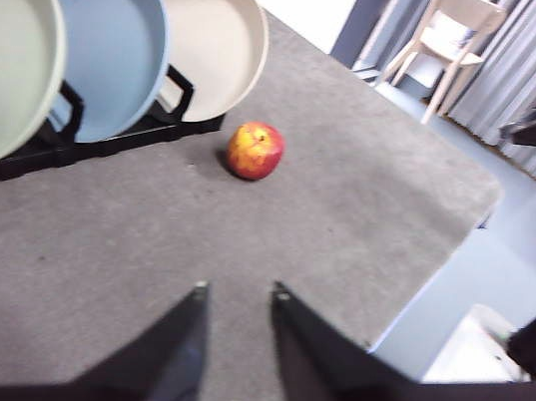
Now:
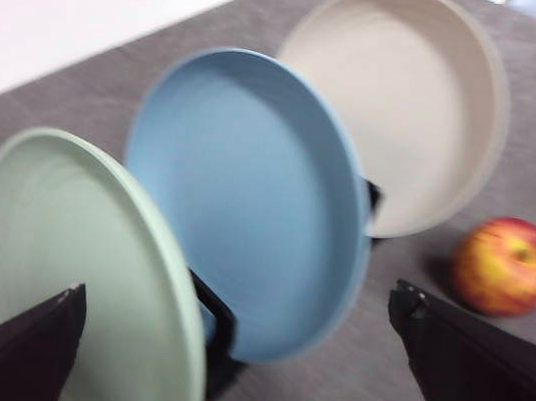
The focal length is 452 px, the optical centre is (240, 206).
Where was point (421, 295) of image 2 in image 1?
on the gripper
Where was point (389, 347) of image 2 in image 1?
[179, 179]
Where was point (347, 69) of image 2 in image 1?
[194, 22]
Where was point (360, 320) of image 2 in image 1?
[166, 164]
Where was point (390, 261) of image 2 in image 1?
[196, 146]
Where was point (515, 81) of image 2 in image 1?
[313, 94]
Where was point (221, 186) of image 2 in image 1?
[95, 46]
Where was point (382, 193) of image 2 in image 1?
[196, 93]
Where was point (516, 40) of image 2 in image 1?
[324, 76]
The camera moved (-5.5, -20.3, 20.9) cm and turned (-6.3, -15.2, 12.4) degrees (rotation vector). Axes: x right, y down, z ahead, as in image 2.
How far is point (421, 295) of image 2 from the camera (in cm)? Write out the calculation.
Match in image 1: it moves with the camera, so can't triangulate
Depth by eye ≈ 11.9 cm
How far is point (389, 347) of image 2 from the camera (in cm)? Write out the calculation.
Match in image 1: (179, 179)
Lens distortion: small
Corrected for the turn = (179, 179) rotated by (6.3, 15.2, -12.4) degrees = (289, 130)
Disparity in y = 130 - 347 = -217 px
Pixels from centre = 130 - 206 = -76 px
Depth = (focal length × move down - pixels from centre × move ahead) / disparity = (452 × (-20.3) - (-76) × 20.9) / (-217) = (-9175.6 - (-1588.4)) / (-217) = -7587.2 / (-217) = 35.0 cm
